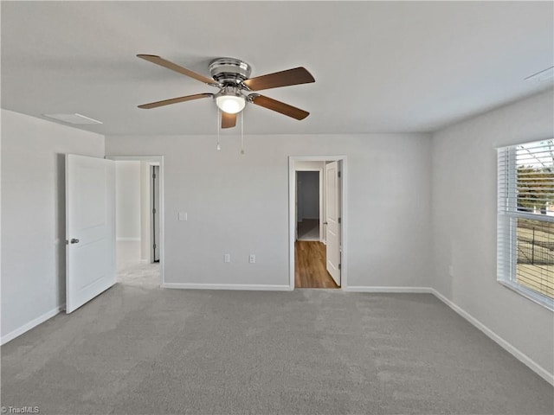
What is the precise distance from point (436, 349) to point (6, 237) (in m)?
4.36

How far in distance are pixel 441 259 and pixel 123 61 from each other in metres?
4.24

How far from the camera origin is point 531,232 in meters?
2.56

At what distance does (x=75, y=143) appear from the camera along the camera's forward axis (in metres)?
3.81

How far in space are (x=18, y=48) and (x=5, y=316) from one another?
8.72ft

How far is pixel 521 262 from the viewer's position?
106 inches

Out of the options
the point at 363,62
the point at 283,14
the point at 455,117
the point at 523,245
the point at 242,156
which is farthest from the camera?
the point at 242,156

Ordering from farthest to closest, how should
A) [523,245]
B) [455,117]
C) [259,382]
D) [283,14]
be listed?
[455,117] > [523,245] > [259,382] > [283,14]

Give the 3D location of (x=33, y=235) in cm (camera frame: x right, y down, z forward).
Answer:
(-272, 31, 320)

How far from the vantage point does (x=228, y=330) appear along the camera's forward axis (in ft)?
10.2

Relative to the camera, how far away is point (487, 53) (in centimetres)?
167

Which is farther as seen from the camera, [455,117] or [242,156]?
[242,156]

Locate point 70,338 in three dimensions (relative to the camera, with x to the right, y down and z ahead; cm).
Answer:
(-211, 134, 292)

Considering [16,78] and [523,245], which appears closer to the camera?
[16,78]

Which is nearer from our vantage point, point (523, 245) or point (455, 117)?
point (523, 245)

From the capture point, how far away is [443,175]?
387 centimetres

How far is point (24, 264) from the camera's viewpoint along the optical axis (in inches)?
121

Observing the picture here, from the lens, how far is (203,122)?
11.6 feet

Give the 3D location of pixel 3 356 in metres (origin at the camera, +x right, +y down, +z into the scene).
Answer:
(-2.48, 1.35, 2.59)

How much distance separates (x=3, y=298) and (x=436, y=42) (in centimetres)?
422

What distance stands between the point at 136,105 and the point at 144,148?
5.70 ft

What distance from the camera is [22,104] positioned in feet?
8.72

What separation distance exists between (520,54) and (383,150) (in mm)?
2553
